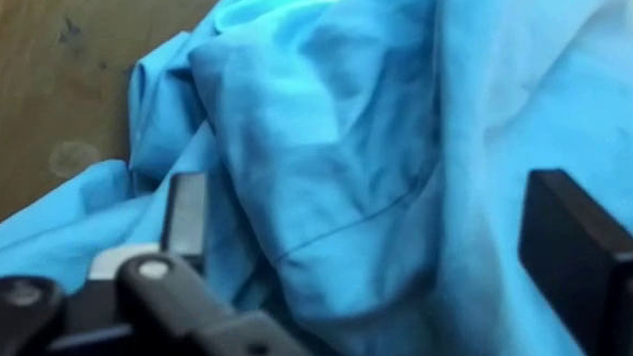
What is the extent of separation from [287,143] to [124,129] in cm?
8.5

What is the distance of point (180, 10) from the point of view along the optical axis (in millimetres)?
255

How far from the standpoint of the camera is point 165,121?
0.242m

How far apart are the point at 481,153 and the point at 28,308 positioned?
0.119 meters

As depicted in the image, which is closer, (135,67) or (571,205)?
(571,205)

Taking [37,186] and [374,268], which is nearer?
[374,268]

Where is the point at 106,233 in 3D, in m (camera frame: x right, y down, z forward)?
(-0.063, 0.017, 0.236)

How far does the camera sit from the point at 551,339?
20.0 cm

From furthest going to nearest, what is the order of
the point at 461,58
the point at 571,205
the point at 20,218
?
1. the point at 20,218
2. the point at 461,58
3. the point at 571,205

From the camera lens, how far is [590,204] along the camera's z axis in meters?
0.151

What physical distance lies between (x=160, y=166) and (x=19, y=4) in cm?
6.8

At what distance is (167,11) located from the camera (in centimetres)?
25.4

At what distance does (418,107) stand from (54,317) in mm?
123

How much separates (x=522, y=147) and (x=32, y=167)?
0.157m

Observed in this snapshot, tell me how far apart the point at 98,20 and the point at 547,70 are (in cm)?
13.6

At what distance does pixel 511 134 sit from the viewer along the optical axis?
0.686ft

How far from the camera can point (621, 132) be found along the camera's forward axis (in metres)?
0.218

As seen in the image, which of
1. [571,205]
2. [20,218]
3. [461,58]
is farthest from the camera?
[20,218]

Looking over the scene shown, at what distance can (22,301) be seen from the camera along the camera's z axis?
10.8 cm

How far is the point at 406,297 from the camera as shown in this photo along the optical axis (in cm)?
19.9

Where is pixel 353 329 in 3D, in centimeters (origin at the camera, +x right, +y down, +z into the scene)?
(0.8, 3.7, 20.2)

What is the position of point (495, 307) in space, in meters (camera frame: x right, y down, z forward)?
(0.040, 0.029, 0.191)
